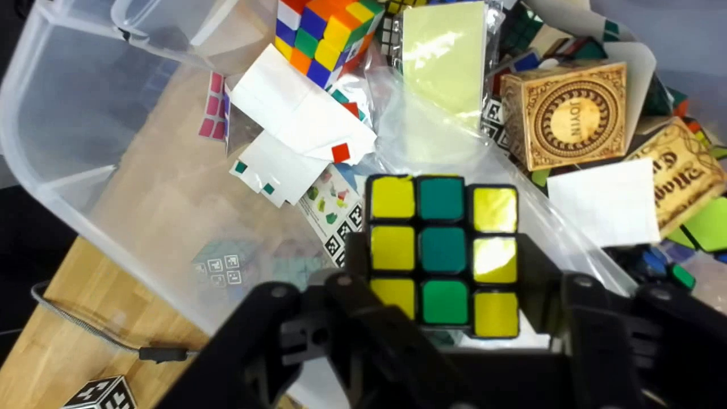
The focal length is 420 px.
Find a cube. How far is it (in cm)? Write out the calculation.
Position in the image: (443, 253)
Opposite edges: (441, 175), (441, 328)
Apparent size = 328 − 175 = 153 px
Real size ≈ 5.2 cm
Depth = focal length × real size ÷ apparent size = 420 × 5.2 ÷ 153 = 14.3 cm
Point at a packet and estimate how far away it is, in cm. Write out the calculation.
Position in the image: (446, 74)
Opposite edges: (391, 50), (494, 66)
Apparent size = √((494 − 391)² + (66 − 50)²) = 104 px
Real size ≈ 7.7 cm
Depth = focal length × real size ÷ apparent size = 420 × 7.7 ÷ 104 = 31.1 cm
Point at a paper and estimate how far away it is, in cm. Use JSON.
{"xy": [601, 204], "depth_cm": 26.5}
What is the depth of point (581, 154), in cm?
25.6
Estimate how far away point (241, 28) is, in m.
0.313
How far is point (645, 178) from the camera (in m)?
0.255
